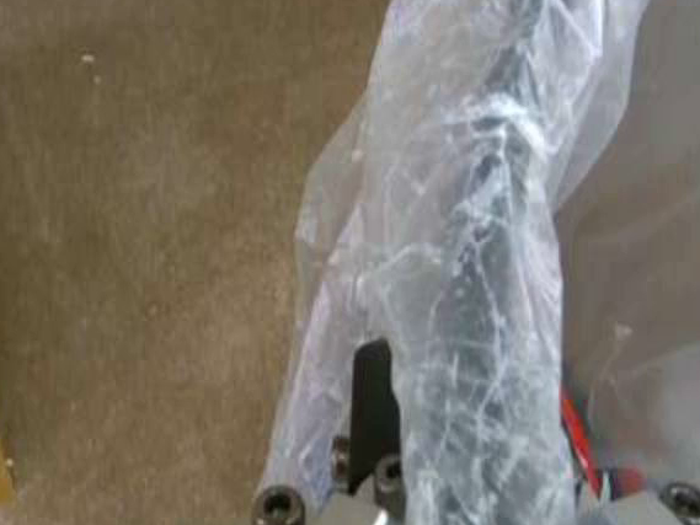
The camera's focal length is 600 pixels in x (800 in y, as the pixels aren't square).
point x=107, y=481 camera depth: 19 inches
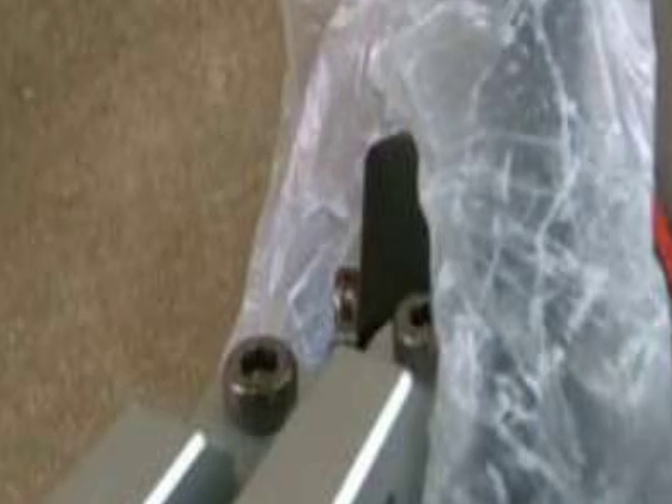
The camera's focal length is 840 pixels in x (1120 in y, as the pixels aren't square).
point x=166, y=79 camera depth: 22 inches
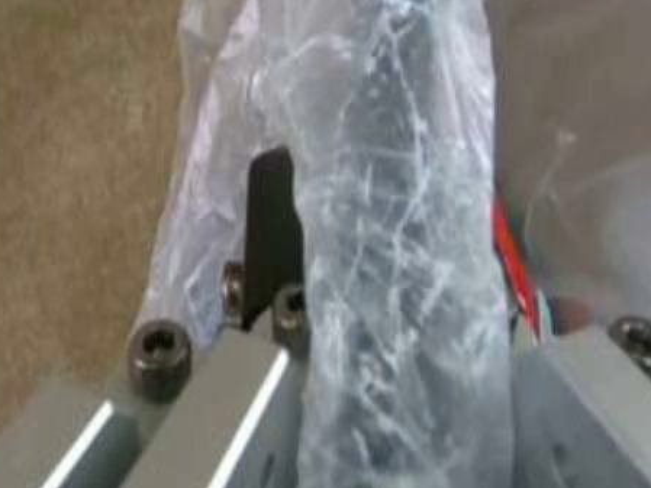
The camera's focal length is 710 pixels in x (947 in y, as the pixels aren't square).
point x=115, y=304 camera depth: 20 inches
